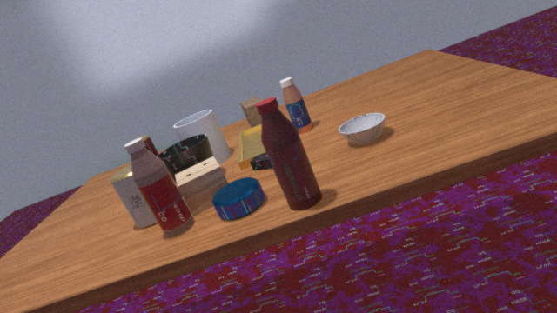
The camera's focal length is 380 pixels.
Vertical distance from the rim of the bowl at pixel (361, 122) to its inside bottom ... 25 millimeters
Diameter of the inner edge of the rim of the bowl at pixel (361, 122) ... 82 millimeters
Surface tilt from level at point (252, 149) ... 1°
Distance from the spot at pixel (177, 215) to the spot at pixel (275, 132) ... 236 millimeters
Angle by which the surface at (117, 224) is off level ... 0°
